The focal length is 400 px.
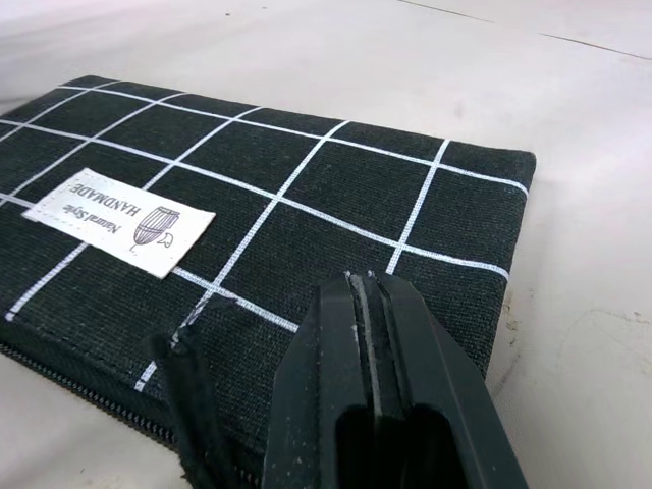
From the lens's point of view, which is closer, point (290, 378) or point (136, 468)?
point (290, 378)

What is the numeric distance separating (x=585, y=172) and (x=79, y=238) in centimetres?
16.9

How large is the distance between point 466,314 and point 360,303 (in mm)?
28

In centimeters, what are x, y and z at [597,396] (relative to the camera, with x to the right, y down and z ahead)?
(6.3, 3.5, 9.0)

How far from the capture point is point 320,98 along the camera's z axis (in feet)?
0.625

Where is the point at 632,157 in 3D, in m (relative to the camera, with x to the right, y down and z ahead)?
(0.113, -0.032, 0.144)

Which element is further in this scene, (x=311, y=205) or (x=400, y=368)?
(x=311, y=205)

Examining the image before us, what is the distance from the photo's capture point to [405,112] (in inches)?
6.95

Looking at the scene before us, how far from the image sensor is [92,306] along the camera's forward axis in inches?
4.03

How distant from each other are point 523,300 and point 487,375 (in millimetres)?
27

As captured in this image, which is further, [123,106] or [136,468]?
[123,106]

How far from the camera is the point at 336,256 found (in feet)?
0.357

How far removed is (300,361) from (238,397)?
0.073 ft

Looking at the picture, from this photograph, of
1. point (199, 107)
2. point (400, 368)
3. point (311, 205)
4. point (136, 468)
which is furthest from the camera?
point (199, 107)

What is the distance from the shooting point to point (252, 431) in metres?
0.077

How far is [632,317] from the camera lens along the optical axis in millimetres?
102

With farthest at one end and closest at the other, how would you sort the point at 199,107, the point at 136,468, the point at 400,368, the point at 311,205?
the point at 199,107 > the point at 311,205 > the point at 136,468 > the point at 400,368

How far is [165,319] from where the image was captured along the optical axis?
0.095m

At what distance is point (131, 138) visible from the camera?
0.501 feet

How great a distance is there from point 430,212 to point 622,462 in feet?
0.235

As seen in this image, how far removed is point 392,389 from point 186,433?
0.041 m

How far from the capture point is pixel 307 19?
263 millimetres

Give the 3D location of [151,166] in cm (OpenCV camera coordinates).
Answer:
(-5.9, -2.7, 13.9)
